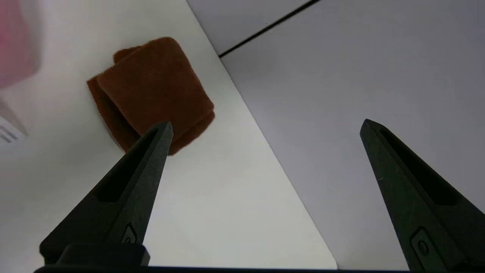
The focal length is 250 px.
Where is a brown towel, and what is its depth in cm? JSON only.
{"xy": [147, 91], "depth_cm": 20.1}
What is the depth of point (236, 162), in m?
0.315
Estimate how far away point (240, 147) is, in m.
0.319
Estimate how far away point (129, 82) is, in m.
0.195
